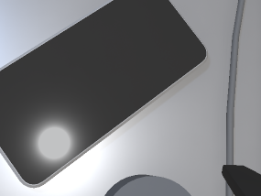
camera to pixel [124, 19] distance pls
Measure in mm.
205 millimeters, roughly.
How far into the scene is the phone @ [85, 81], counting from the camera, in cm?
19.0 centimeters.
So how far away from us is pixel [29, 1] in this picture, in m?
0.199 meters or so.
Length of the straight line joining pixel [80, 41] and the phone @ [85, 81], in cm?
The distance is about 2.6 centimeters.
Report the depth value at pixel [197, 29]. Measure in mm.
I'd say 227 millimeters.
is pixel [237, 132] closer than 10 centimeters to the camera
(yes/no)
No.
